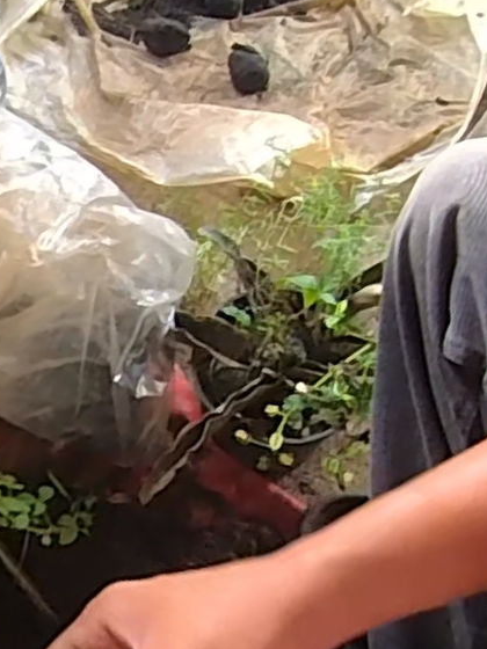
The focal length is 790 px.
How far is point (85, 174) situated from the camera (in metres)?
0.551

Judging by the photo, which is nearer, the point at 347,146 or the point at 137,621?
the point at 137,621

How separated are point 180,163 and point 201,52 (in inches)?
10.97

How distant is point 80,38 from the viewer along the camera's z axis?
1.048 m

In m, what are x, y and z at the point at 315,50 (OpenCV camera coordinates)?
(0.104, -0.390, 1.094)

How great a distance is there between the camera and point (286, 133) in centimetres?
84.5

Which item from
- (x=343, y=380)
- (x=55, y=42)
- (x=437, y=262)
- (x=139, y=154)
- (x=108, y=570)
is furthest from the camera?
(x=55, y=42)

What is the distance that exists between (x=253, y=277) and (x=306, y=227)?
0.063 m

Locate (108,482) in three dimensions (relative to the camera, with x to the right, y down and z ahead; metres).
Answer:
(-0.119, 0.137, 0.716)

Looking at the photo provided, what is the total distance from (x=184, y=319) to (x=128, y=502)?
0.174 metres

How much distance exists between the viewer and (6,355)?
60.5cm

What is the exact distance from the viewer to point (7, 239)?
0.524 meters

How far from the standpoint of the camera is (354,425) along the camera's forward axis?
2.036 feet

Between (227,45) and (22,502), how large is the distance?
0.706 metres

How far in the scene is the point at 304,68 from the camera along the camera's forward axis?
3.517 feet

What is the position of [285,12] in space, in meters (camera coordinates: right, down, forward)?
(0.063, -0.461, 1.126)

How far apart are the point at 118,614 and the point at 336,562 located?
0.300ft

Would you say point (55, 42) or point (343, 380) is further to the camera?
point (55, 42)

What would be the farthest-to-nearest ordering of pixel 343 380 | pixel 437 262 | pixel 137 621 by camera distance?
pixel 343 380 > pixel 437 262 > pixel 137 621

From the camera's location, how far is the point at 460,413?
454mm

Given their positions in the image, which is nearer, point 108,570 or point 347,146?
point 108,570

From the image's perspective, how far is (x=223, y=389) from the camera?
68.0cm

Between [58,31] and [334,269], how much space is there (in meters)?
0.633
